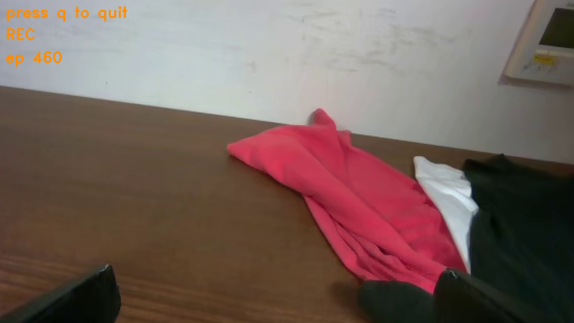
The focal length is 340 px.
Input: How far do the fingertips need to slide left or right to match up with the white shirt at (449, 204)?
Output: 21 centimeters to the right.
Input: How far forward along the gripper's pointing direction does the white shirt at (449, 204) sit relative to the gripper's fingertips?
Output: 28 centimeters.
